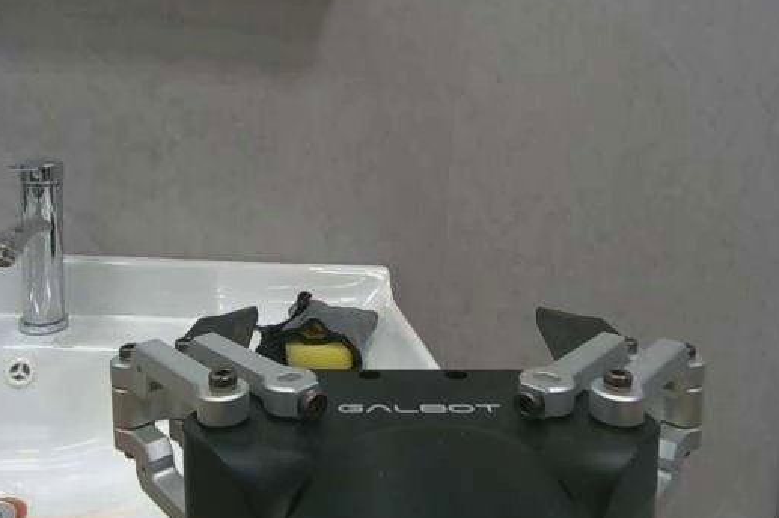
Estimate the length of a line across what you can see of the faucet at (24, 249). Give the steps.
Physical size ≈ 18.9 cm
Edge pixels: (21, 163), (27, 333)
Apparent size = √((27 - 21)² + (333 - 163)²) = 170 px
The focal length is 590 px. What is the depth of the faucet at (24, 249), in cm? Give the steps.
Depth = focal length × physical size / apparent size = 590 × 18.9 / 170 = 65.6 cm
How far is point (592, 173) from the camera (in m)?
0.815
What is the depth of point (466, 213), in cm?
79.8
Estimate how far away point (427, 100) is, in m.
0.770
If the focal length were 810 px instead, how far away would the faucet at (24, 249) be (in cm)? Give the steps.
Depth = focal length × physical size / apparent size = 810 × 18.9 / 170 = 90.1 cm
